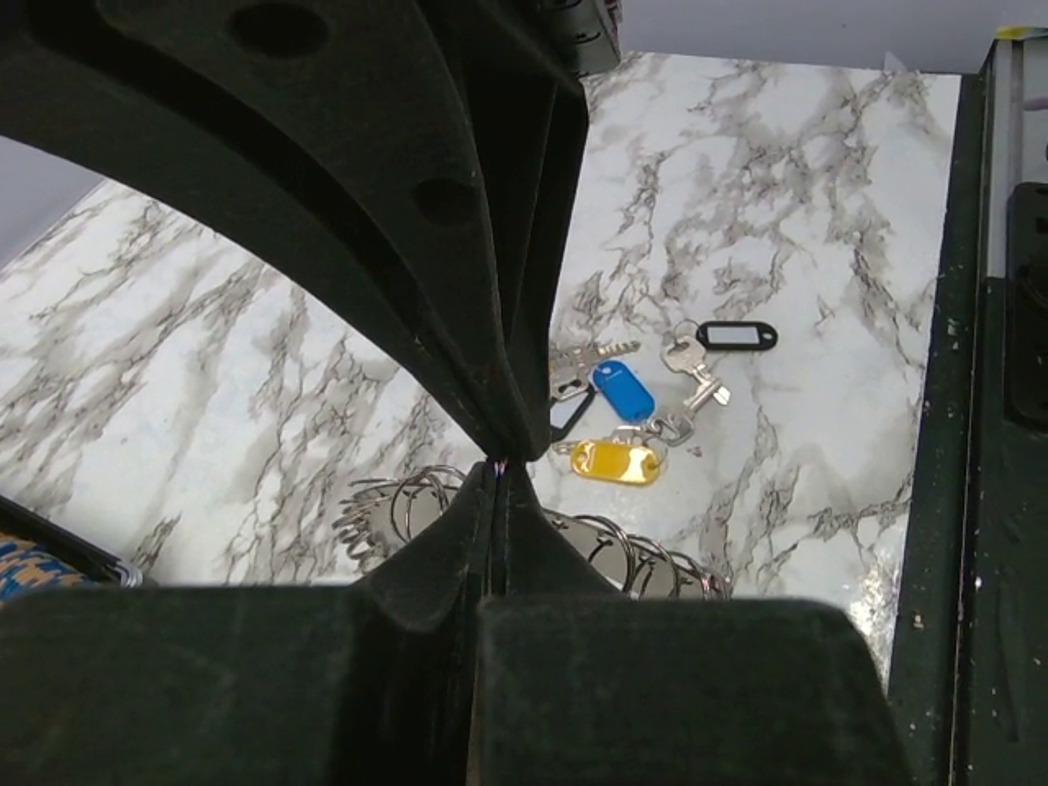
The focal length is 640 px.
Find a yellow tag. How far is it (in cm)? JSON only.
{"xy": [616, 462], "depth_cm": 35.1}
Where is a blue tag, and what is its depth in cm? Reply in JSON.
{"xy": [624, 392], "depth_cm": 37.7}
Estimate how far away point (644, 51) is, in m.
0.654
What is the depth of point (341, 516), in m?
0.360
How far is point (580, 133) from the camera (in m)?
0.133
